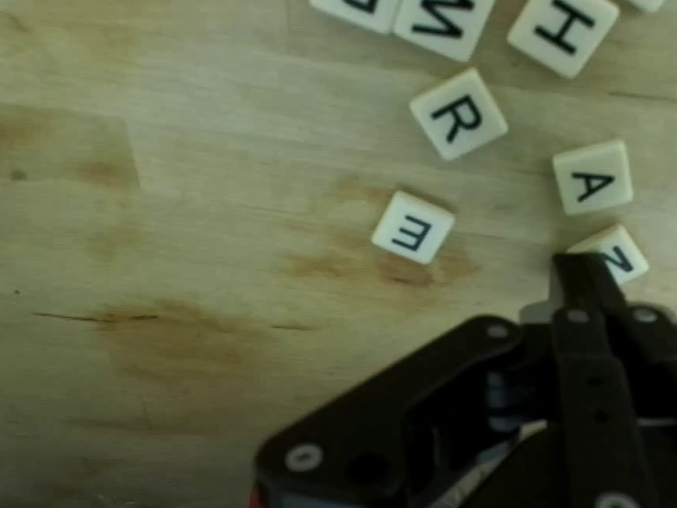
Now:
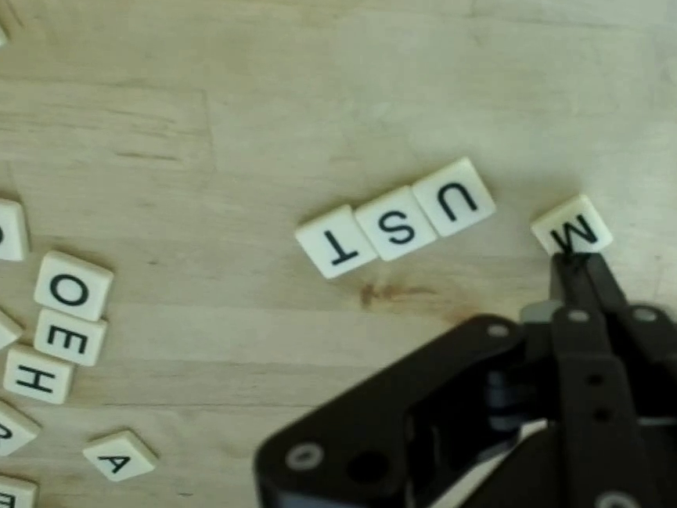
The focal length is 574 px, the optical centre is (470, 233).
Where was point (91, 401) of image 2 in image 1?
[594, 86]
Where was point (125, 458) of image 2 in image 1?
[604, 179]
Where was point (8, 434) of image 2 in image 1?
[471, 123]
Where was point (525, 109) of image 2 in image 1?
out of view
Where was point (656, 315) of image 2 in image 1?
on the gripper
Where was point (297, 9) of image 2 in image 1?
out of view
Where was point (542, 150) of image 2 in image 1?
out of view
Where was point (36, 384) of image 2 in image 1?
[557, 37]
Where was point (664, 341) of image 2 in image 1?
on the gripper
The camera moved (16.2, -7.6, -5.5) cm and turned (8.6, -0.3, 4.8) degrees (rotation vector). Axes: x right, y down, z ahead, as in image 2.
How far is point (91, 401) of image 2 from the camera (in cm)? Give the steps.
Same point in image 1: (594, 86)
Lens distortion: small
Without the rotation = (594, 86) rotated by (-8.6, 0.3, -4.8) degrees = (585, 165)
Disparity in x = 585 − 91 = 494 px
Pixels from centre = 585 − 470 = 115 px
Depth = (focal length × move right − pixels from centre × move ahead) ÷ disparity = (574 × 16.2 − 115 × (-5.5)) ÷ 494 = (9298.8 − (-632.5)) ÷ 494 = 9931.3 ÷ 494 = 20.1 cm
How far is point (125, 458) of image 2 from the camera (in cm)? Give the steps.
Same point in image 1: (604, 179)
Lens distortion: small
Without the rotation = (604, 179) rotated by (-8.6, 0.3, -4.8) degrees = (605, 254)
Disparity in x = 605 − 125 = 480 px
Pixels from centre = 605 − 470 = 135 px
Depth = (focal length × move right − pixels from centre × move ahead) ÷ disparity = (574 × 16.2 − 135 × (-5.5)) ÷ 480 = (9298.8 − (-742.5)) ÷ 480 = 10041.3 ÷ 480 = 20.9 cm
